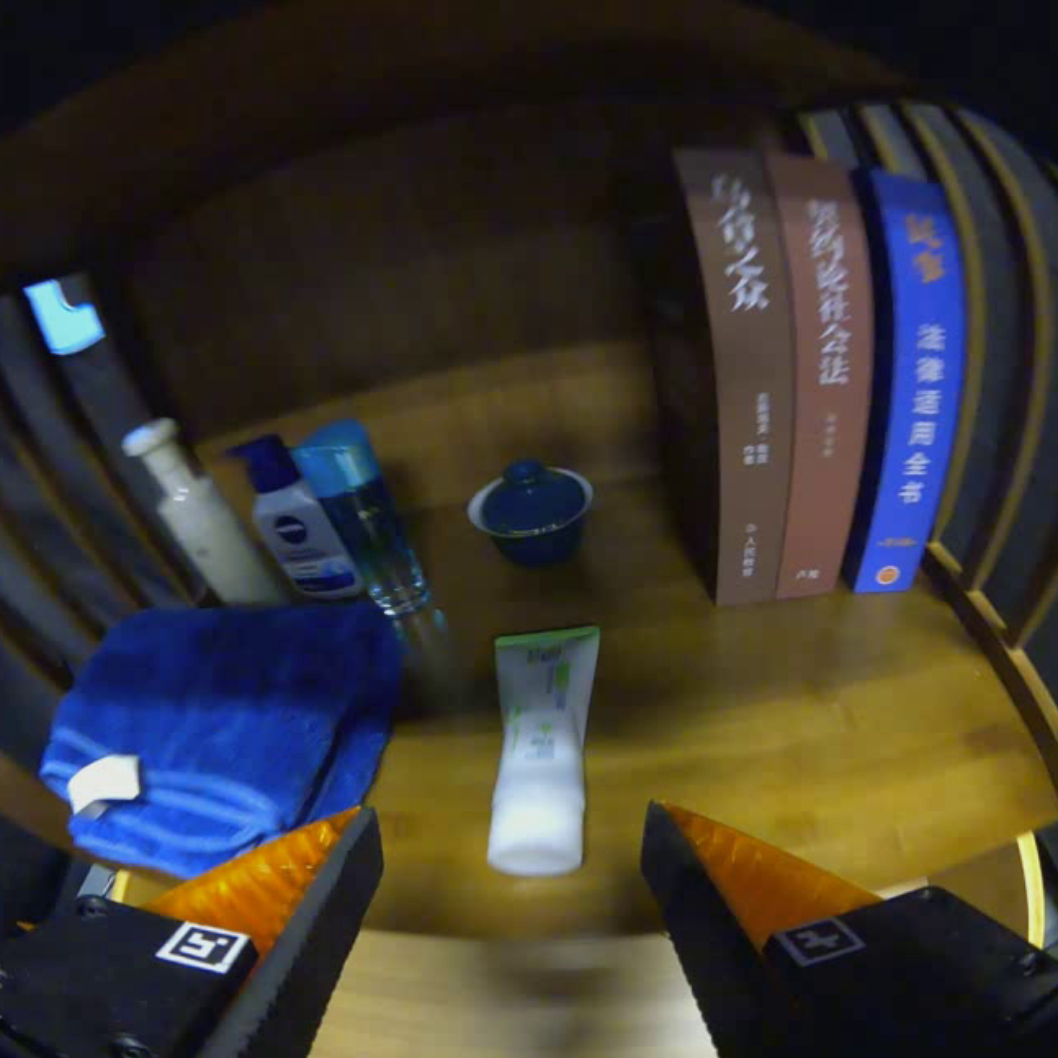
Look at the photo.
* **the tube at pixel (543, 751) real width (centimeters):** 3.3
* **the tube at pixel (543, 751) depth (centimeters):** 20.5
